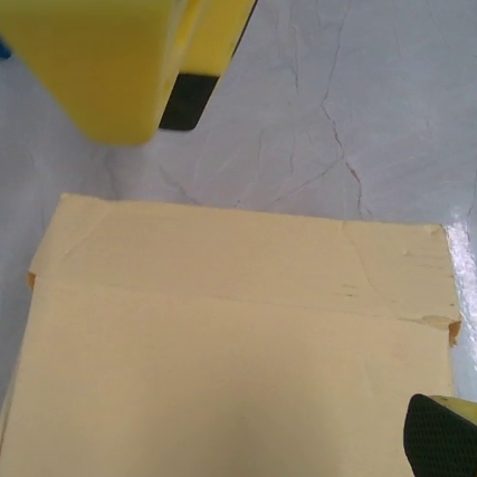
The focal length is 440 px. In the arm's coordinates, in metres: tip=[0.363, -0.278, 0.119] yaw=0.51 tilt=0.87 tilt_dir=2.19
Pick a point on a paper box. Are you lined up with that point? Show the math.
Paper box: pixel (222, 365)
Going straight down, the gripper lands at: (210, 428)
Offset right in the image: about 0.005 m
Offset up in the image: about 0.019 m
Image right, in the arm's axes = (cos(yaw), sin(yaw)) = (cos(0.51), sin(0.51)) = (0.873, 0.488)
Image up, in the arm's axes = (-sin(yaw), cos(yaw)) = (-0.488, 0.873)
Move = offset right * image right + offset up * image up = 0.005 * (0.873, 0.488) + 0.019 * (-0.488, 0.873) = (-0.005, 0.019) m
New position = tip + move = (0.363, -0.278) + (-0.005, 0.019) = (0.358, -0.259) m
Distance to move = sqrt((-0.005)^2 + 0.019^2) = 0.01965 m
Lined up (within 0.02 m)? 0.01965 < 0.02, so yes
